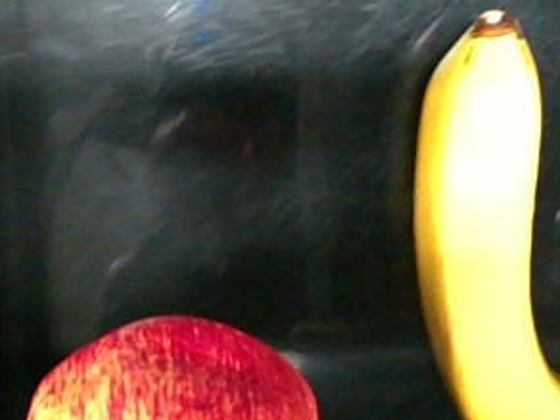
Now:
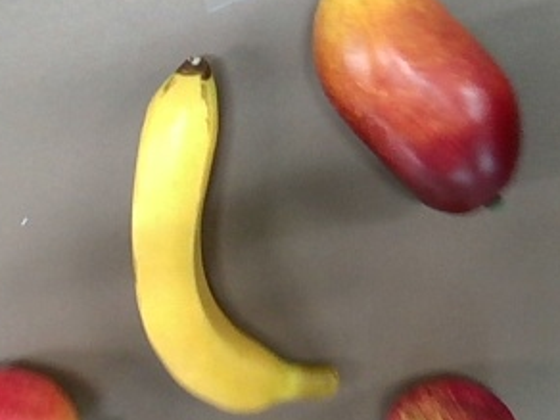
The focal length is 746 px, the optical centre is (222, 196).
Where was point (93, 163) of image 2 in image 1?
out of view
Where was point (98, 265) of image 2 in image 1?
out of view
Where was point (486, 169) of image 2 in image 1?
out of view
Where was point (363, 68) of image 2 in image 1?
out of view
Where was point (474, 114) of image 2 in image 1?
out of view
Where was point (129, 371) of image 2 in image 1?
out of view
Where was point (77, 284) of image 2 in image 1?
out of view
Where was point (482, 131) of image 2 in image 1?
out of view
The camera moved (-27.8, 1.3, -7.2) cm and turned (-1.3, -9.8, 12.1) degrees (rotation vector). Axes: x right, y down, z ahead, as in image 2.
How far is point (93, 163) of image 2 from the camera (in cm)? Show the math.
Match in image 1: out of view, so can't triangulate
Depth by eye ≈ 37.5 cm
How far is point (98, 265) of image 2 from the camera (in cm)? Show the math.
Match in image 1: out of view, so can't triangulate
Depth by eye ≈ 39.3 cm
